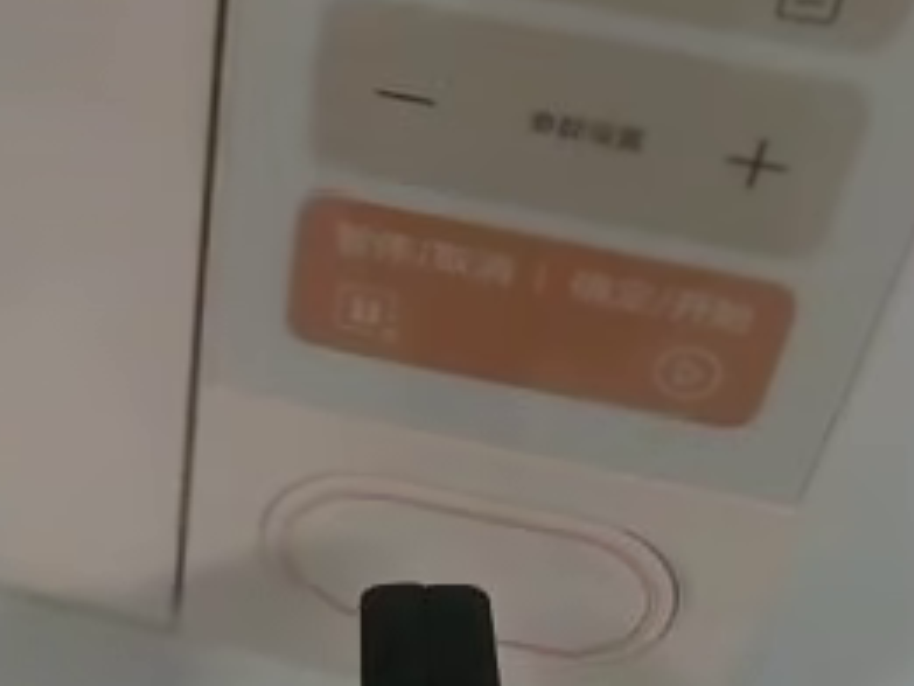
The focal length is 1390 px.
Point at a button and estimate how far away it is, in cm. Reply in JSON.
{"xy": [579, 589], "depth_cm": 18.9}
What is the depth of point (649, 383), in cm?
16.7
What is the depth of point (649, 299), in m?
0.16
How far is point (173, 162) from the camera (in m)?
0.16
